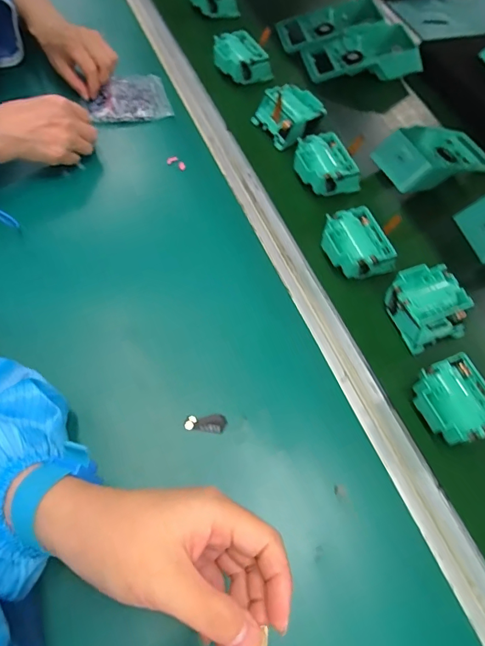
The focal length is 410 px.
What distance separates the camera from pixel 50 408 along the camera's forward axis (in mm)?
309

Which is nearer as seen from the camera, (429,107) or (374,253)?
(374,253)

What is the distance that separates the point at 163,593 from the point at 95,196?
437 millimetres

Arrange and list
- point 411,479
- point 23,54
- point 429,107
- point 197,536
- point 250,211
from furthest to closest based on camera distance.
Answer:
1. point 429,107
2. point 23,54
3. point 250,211
4. point 411,479
5. point 197,536

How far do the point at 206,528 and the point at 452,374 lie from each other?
0.289 m

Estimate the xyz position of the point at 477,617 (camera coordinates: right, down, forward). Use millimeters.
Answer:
(187, 235, 329)

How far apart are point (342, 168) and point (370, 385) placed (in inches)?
11.21

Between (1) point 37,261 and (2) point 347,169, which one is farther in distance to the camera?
(2) point 347,169

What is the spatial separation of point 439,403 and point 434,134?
41.0 centimetres

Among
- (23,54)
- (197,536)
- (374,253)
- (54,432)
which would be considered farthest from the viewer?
(23,54)

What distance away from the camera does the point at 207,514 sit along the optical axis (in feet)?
0.763

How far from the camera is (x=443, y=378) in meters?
0.398

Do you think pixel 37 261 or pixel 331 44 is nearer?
pixel 37 261

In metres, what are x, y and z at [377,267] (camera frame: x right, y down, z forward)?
(0.152, -0.063, 0.464)

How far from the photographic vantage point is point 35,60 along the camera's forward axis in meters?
0.634

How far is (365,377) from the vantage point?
430 mm

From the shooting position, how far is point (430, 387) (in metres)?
0.393

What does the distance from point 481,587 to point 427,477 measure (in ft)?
0.297

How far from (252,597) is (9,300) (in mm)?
397

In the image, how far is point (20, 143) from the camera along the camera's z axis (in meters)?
0.448

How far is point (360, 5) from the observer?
756 millimetres

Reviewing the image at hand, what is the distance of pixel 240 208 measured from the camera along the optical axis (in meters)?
0.517

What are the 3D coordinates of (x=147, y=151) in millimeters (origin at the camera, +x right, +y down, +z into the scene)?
(-125, -226, 543)
